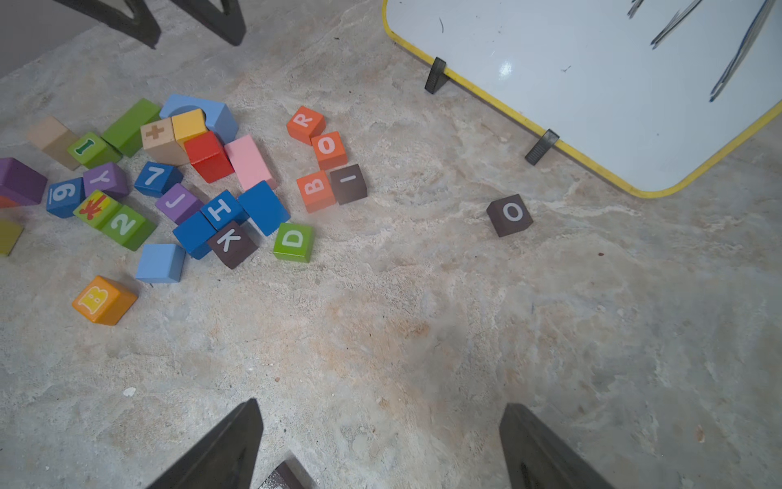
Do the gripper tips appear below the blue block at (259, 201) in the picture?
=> yes
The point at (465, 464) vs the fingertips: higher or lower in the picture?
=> lower
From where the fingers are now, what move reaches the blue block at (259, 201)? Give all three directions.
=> 11.5cm to the left, 1.9cm up and 18.8cm forward
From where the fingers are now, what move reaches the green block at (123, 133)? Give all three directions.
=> 27.8cm to the left, 7.0cm up and 25.5cm forward
